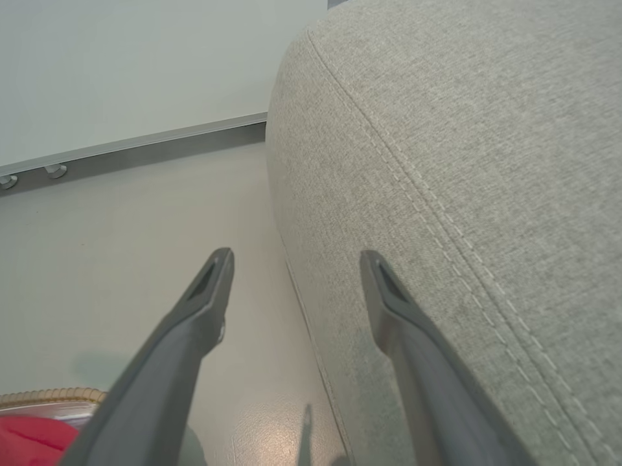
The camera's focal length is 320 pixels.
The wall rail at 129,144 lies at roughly 0.574 m from the camera.
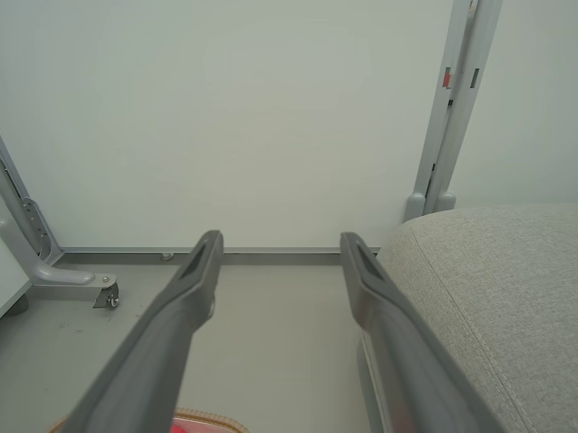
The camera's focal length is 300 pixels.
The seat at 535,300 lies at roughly 0.278 m from the camera.
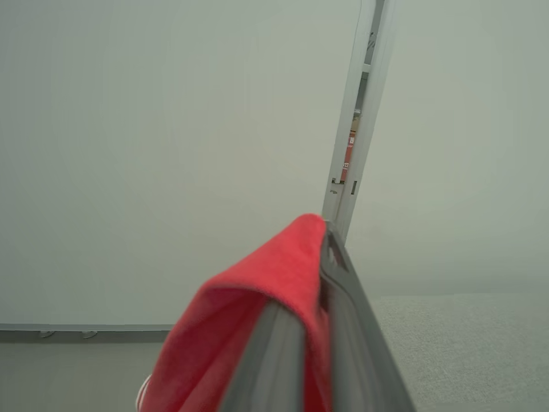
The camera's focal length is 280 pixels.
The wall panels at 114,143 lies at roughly 0.586 m from the camera.
